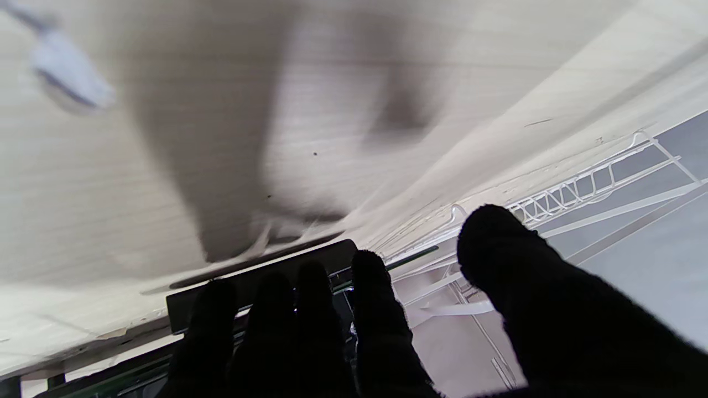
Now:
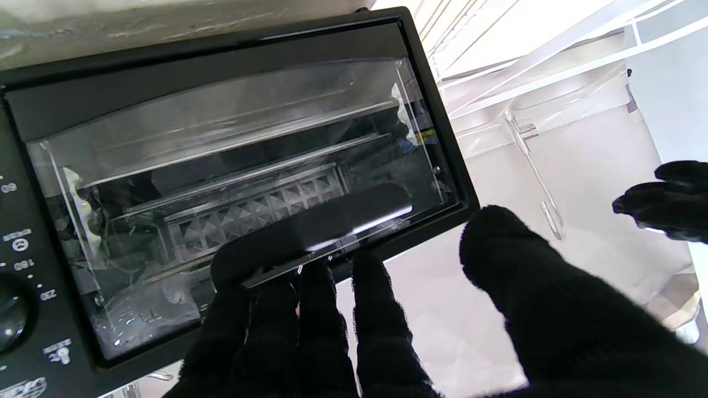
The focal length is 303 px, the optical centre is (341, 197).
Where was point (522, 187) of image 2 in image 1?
[475, 345]
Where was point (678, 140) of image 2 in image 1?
hidden
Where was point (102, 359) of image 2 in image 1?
out of view
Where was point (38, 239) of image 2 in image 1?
out of view
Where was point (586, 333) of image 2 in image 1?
on the gripper
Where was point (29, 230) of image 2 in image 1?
out of view
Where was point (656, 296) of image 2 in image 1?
out of view
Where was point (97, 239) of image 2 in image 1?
out of view
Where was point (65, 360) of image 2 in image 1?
out of view
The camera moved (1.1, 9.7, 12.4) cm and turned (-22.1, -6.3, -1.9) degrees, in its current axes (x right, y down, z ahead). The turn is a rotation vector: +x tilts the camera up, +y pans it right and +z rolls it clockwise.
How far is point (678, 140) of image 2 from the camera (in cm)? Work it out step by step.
In image 1: hidden, so can't triangulate
Depth ≈ 69.2 cm
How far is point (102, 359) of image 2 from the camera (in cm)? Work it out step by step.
In image 1: out of view, so can't triangulate
Depth ≈ 15.1 cm
